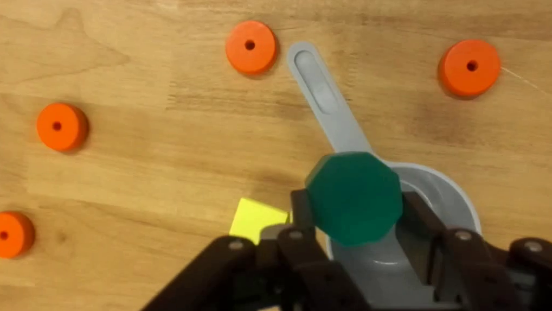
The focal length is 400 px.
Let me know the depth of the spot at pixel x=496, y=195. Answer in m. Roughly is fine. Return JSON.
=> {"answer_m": 0.27}
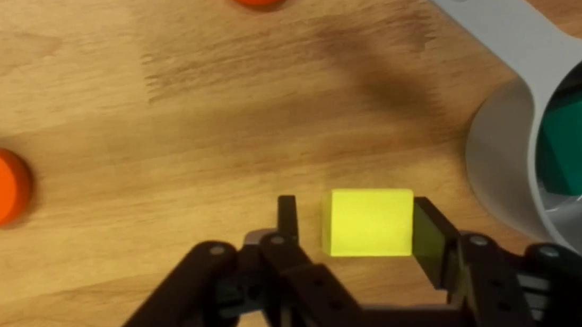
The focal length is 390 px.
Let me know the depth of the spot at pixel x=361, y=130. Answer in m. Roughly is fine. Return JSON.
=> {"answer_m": 0.19}
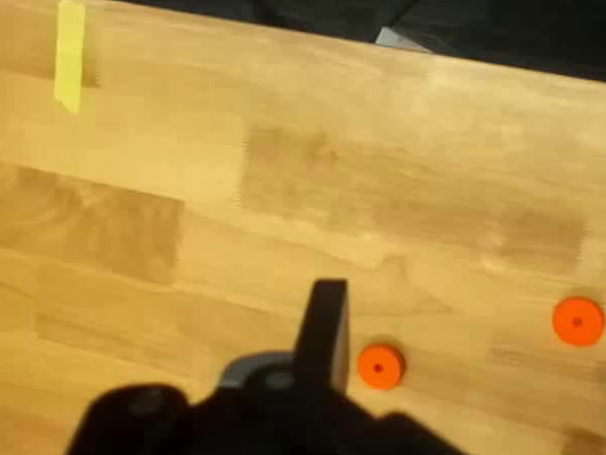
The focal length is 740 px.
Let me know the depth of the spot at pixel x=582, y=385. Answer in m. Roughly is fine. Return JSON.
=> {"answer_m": 0.54}
